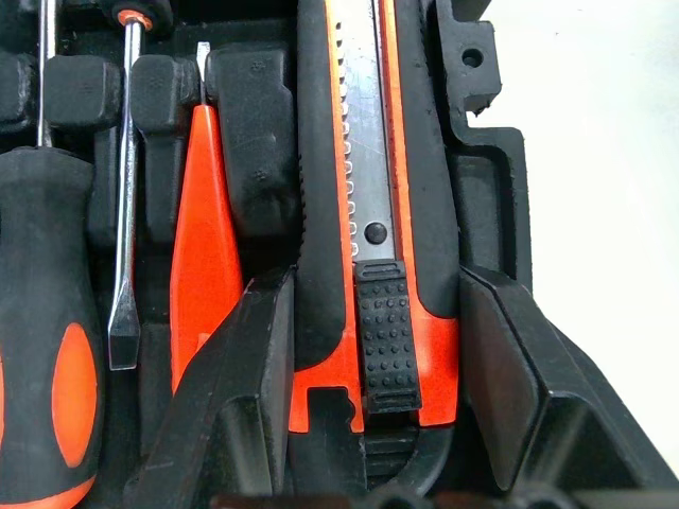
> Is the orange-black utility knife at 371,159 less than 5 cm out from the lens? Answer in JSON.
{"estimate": false}
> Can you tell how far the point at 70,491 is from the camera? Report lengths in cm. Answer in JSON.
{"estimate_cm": 8.6}
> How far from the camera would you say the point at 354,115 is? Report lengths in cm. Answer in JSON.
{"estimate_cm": 10.1}
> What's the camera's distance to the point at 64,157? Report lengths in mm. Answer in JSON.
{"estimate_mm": 98}
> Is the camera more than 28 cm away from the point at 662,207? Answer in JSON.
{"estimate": false}
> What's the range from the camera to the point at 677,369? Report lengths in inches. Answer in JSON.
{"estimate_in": 4.6}
